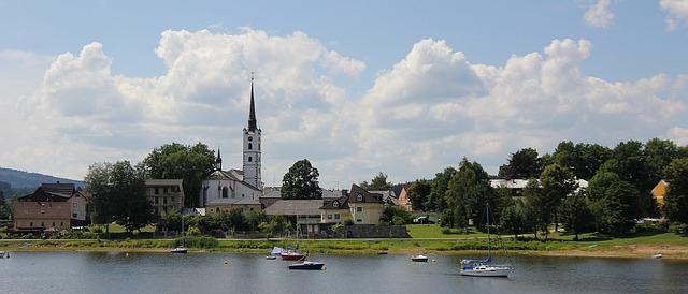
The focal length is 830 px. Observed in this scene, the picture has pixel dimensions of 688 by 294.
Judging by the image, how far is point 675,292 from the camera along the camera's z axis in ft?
198

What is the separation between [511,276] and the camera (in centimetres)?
7550

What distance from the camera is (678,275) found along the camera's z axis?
7138 centimetres

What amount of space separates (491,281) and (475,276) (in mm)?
2921

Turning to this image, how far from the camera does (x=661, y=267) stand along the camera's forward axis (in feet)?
258

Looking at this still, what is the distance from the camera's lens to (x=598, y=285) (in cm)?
6612

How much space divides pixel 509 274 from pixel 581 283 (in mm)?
9644

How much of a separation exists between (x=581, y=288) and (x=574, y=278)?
6635 millimetres

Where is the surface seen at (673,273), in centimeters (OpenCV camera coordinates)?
(2913, 1117, 7331)

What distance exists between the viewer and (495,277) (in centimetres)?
7562

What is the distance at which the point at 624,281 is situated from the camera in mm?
68250

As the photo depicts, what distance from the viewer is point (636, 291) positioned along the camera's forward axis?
62062mm

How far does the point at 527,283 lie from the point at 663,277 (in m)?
11.8

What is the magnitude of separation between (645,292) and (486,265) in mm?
18894

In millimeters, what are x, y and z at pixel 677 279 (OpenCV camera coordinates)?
(27475, 10928, 68250)

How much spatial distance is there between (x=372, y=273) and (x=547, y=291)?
19.3 metres

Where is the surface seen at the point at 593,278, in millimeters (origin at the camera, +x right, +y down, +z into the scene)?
(21421, 11286, 71062)

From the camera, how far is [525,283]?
69.3 m
